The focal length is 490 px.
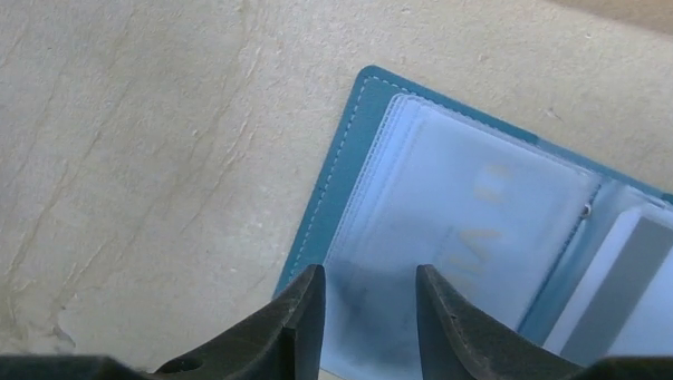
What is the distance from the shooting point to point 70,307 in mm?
194

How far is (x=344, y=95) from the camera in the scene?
15.9 cm

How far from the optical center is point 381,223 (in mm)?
153

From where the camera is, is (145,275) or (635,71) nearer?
(635,71)

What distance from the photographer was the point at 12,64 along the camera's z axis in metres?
0.180

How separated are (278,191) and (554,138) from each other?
0.300ft

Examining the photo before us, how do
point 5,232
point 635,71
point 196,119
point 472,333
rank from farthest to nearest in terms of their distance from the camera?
1. point 5,232
2. point 196,119
3. point 635,71
4. point 472,333

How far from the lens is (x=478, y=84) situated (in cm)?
14.9

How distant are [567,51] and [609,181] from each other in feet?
0.134

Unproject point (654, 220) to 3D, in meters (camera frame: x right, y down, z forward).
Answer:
(0.095, 0.009, 0.137)

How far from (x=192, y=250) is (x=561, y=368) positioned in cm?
13.9

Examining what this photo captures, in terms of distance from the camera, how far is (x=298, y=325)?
9.5cm

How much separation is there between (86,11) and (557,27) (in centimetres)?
15.1

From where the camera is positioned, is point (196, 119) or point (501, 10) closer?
point (501, 10)

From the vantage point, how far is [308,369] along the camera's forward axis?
0.105m

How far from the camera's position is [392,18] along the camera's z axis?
152mm

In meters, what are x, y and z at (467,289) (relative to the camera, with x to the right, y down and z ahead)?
(0.042, 0.032, 0.150)

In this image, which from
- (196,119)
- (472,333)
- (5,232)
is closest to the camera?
(472,333)

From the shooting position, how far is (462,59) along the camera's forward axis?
0.149m

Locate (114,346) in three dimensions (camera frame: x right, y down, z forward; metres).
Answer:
(-0.087, 0.062, 0.193)

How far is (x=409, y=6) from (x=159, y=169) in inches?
3.97

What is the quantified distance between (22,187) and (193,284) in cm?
7.3

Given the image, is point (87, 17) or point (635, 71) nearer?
point (635, 71)
